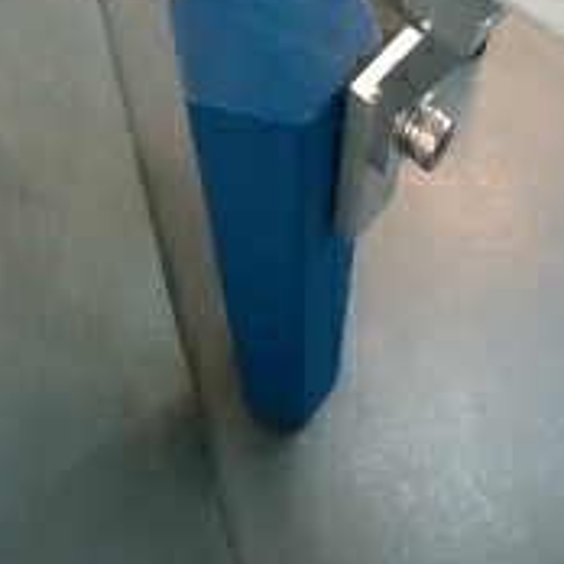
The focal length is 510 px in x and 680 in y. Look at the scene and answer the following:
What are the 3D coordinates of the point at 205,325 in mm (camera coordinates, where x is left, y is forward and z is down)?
(38, 252, 16)

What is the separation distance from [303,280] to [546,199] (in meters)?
0.194

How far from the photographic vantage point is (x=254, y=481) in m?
0.224

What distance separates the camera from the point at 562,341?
245 millimetres

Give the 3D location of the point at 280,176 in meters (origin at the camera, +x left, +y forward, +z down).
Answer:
(0.000, 0.116, -0.018)

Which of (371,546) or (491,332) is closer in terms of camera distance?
(371,546)

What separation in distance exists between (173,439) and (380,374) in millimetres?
97

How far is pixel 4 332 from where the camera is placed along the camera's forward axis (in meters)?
0.179

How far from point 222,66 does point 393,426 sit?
161mm

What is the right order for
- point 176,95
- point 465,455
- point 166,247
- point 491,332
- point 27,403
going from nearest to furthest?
1. point 27,403
2. point 465,455
3. point 491,332
4. point 166,247
5. point 176,95

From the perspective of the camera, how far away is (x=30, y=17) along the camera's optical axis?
0.270 meters

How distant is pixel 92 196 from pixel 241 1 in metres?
0.147

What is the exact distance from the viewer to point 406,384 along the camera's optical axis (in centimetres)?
23.9

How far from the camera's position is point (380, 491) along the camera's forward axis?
0.728 feet

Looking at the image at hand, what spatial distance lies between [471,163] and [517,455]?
0.402ft

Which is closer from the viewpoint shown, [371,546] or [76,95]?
[371,546]

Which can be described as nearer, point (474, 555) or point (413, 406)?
point (474, 555)

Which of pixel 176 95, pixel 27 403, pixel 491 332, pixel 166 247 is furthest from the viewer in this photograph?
pixel 176 95

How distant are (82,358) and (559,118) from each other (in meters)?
0.279

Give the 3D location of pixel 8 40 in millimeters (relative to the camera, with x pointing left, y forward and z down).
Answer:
(141, 250, -93)

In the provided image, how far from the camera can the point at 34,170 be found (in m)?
0.222

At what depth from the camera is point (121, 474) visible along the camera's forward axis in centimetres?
18.5

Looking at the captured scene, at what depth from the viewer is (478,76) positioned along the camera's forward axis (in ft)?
1.022
